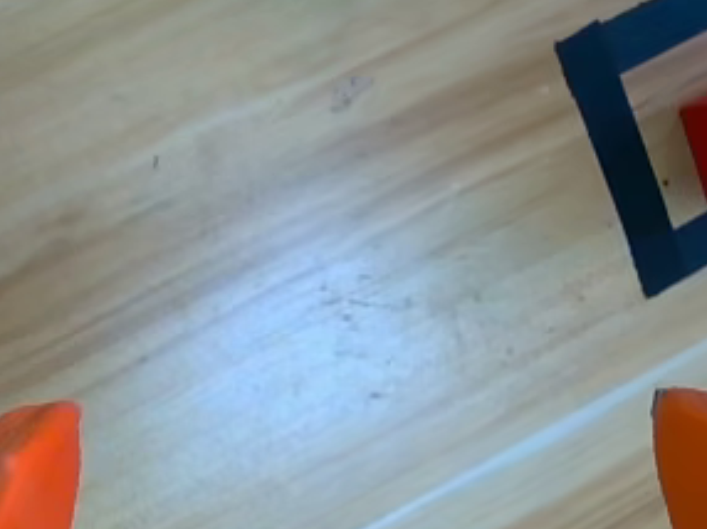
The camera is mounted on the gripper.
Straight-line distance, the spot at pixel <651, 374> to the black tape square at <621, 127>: 9.6cm.
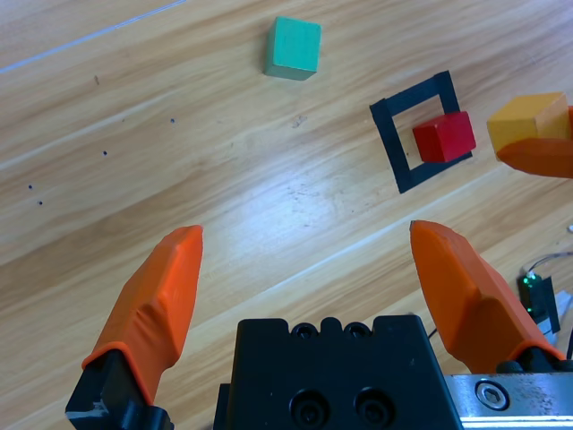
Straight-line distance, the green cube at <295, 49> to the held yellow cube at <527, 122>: 19.3cm.
